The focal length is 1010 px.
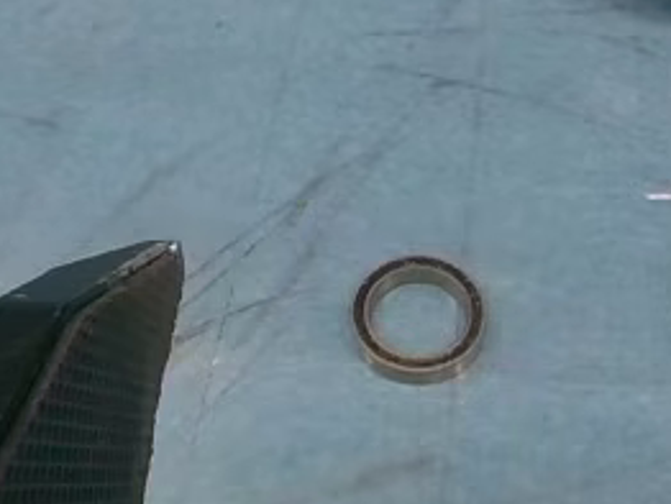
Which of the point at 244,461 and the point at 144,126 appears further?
the point at 144,126

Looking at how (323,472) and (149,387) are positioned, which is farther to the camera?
(323,472)

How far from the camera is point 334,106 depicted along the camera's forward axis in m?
0.188

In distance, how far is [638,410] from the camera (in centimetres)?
15.1

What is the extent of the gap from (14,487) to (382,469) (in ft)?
0.273

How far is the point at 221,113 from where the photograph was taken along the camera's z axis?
0.613ft

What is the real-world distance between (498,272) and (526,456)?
0.032 m

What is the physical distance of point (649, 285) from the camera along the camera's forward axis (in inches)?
6.43

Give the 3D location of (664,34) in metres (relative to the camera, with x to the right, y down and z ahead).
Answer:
(0.066, -0.044, 0.196)

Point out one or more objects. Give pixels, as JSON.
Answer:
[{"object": "small ring", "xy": [421, 315]}]

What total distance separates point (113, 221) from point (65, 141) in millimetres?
21

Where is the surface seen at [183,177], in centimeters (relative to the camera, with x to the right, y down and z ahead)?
(-2.6, -1.3, 17.9)

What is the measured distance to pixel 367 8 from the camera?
0.662 feet

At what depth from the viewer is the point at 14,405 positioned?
0.238ft

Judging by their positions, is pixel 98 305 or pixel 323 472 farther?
pixel 323 472

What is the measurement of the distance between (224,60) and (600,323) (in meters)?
0.087

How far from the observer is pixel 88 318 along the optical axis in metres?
0.082

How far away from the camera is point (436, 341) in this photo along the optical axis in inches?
6.24
